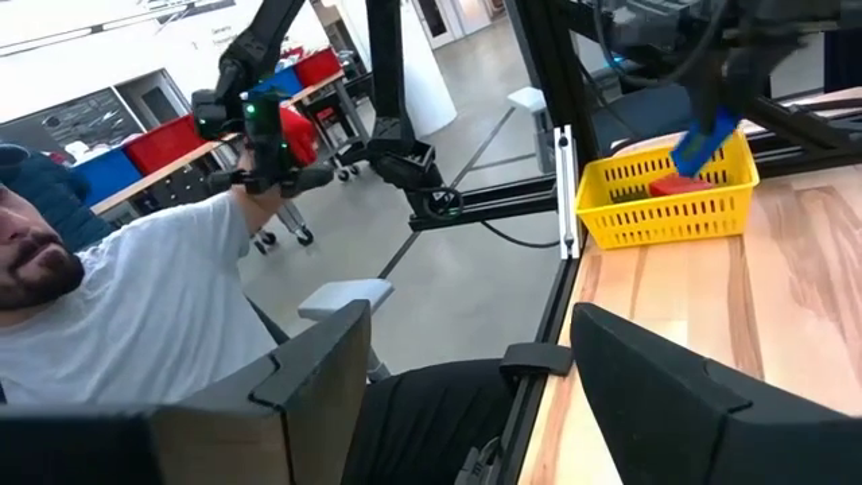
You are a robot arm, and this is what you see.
The yellow basket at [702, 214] is to the right of the end effector, true? Answer in JSON.
Answer: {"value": true}
How far the fingers are from the red block at [675, 183] (cm)? Answer in JSON.
Answer: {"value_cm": 42.5}
Distance the end effector must still advance to come level with the yellow basket (cm)? Answer in JSON.
Answer: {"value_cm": 27.7}
